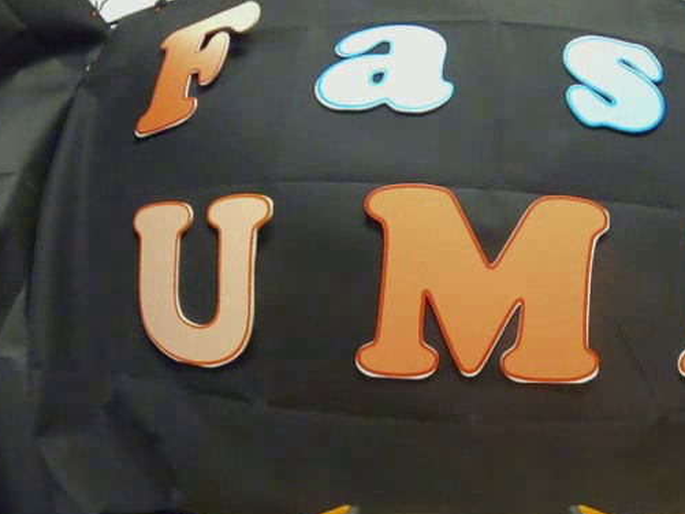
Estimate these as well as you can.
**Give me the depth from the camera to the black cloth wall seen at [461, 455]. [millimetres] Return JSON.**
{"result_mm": 625}

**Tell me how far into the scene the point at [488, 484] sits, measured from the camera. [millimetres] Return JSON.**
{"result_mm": 613}

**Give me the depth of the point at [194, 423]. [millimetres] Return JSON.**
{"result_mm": 724}

